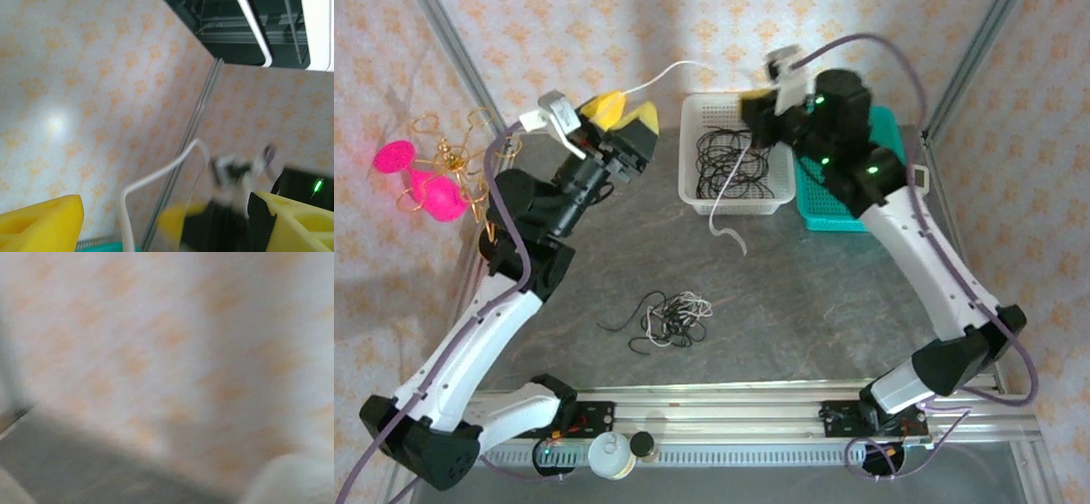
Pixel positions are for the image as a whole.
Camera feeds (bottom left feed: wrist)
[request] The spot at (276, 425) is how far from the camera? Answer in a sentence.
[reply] The camera is 604 mm from the spot at (276, 425).
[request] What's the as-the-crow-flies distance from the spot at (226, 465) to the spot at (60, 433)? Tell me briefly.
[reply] Estimated: 296 mm.
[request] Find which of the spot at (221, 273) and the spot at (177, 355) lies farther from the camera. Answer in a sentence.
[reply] The spot at (177, 355) lies farther out.
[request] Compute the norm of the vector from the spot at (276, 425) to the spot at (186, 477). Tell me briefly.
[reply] ~177 mm
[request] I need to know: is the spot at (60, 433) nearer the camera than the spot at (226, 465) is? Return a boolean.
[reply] False
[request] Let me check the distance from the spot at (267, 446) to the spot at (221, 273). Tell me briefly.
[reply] Close to 228 mm.
